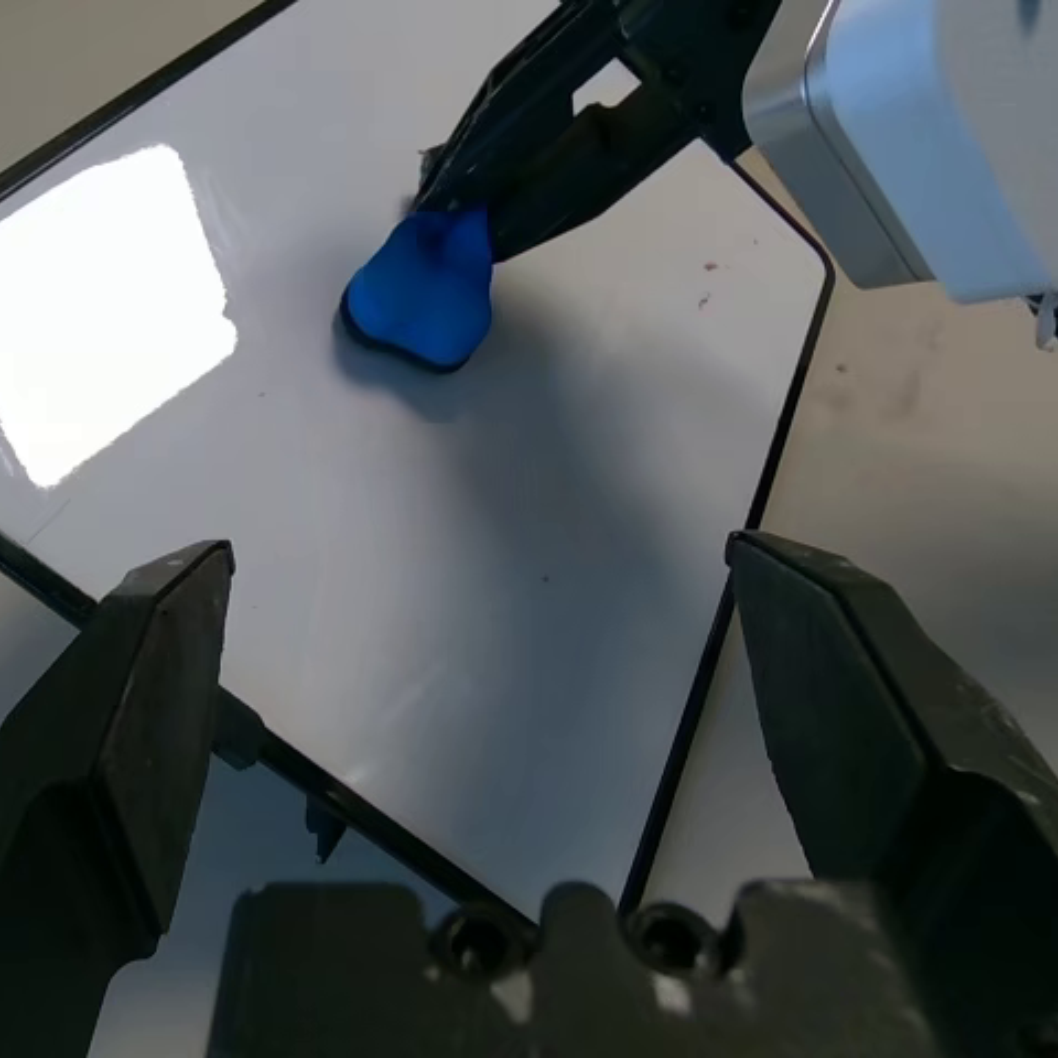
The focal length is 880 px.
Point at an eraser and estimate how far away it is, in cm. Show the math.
Position in the image: (422, 300)
Edge pixels: (416, 212), (416, 364)
Size in pixels = 364 - 212 = 152 px
True size: about 4.0 cm
Distance from the camera = focal length * true size / size in pixels = 880 * 4.0 / 152 = 23.2 cm
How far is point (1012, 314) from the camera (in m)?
0.307
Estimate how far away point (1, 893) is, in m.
0.070
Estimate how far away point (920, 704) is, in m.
0.080
